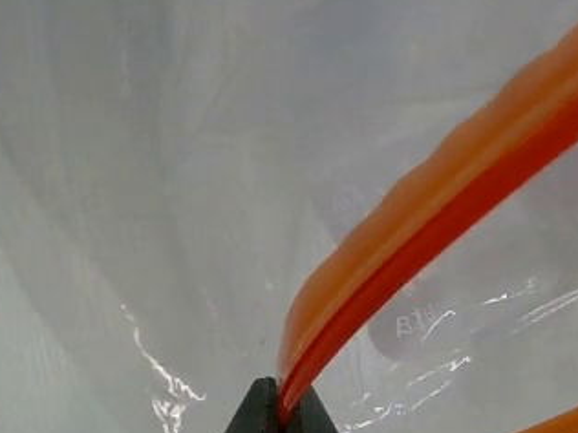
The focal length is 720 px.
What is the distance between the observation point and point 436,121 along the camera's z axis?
0.923 ft

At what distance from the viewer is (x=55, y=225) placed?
272mm

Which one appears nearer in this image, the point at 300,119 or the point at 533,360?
the point at 300,119

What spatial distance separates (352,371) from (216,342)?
0.059 meters

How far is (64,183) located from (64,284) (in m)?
0.039

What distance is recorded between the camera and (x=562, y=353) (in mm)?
311

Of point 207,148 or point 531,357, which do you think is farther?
point 531,357

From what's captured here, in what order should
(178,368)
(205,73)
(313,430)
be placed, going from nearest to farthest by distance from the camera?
(313,430), (205,73), (178,368)

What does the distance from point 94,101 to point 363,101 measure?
0.099m

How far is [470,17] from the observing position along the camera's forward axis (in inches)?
10.81

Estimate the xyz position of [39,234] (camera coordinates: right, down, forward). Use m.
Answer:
(-0.095, 0.007, 0.273)

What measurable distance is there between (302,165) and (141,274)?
0.250 feet

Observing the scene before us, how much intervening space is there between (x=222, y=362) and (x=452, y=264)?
0.104 metres

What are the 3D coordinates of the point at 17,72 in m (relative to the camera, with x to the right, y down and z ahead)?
(-0.096, -0.050, 0.260)

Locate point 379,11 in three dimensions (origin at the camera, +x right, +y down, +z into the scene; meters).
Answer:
(0.033, -0.074, 0.270)

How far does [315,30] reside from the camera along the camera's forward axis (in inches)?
10.59

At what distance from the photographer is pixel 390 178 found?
0.284 meters

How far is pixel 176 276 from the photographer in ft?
0.926

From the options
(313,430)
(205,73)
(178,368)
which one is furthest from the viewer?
(178,368)

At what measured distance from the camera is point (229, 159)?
275 millimetres

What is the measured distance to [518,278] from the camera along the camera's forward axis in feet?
0.983

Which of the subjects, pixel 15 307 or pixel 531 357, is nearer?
pixel 15 307

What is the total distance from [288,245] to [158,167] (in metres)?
0.059
